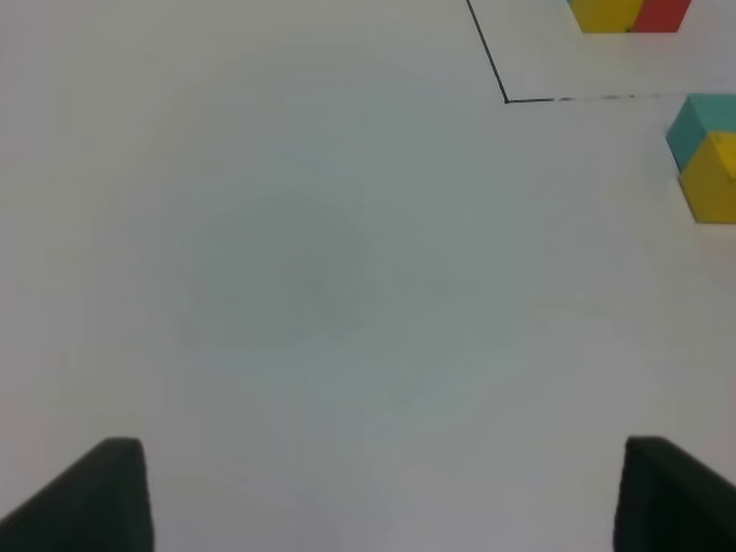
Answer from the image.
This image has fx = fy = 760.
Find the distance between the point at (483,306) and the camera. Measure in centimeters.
About 42.0 centimeters
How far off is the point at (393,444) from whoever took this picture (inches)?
About 14.5 inches
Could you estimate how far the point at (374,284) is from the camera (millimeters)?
About 423 millimeters
